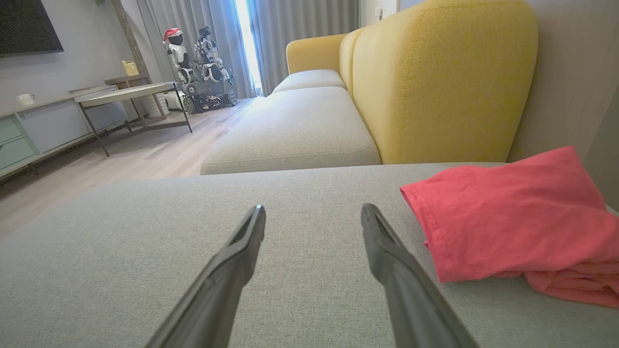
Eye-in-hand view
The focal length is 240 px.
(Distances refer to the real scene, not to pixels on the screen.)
Prompt: I'd like to know the distance between the point at [350, 223] and the point at [377, 162]. Roughly is fine.
Response: 0.42 meters

Prompt: The point at [145, 28] or the point at [350, 223], which one's closer?
Response: the point at [350, 223]

Prompt: depth from camera for the point at [310, 237]
Roughly is fine.
Response: 0.32 meters

Prompt: Distance of the point at [550, 173] from the lens? Roughly is fine.
Response: 0.24 meters

Prompt: Less than 1.2 meters between the lens and the point at [377, 162]? (Y/N)
Response: Y

Prompt: What's the range from the camera to the point at [497, 330]? Roughly is fine.
Response: 0.21 meters

Prompt: From this vantage point, how far off is the point at [164, 200]? Roughly is fine.
Response: 0.46 meters

Prompt: How far is the point at [550, 173] away from the point at [497, 330]? Roughly is fine.
Response: 0.17 meters

